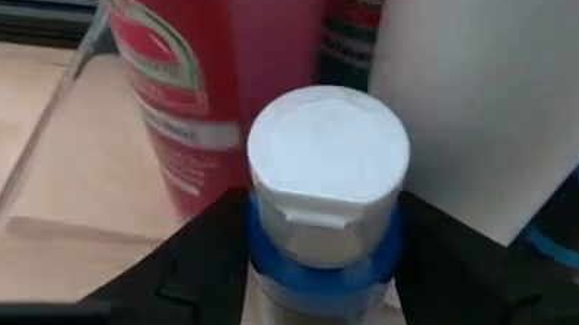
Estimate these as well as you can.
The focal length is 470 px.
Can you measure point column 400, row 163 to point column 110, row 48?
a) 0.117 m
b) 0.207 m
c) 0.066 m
b
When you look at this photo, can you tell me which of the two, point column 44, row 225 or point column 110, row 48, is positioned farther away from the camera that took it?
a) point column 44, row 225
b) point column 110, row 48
b
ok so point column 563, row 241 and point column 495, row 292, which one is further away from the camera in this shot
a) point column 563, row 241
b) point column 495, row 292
a
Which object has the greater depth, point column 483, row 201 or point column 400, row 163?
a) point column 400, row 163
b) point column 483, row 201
b
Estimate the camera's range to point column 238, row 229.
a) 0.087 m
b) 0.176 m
a
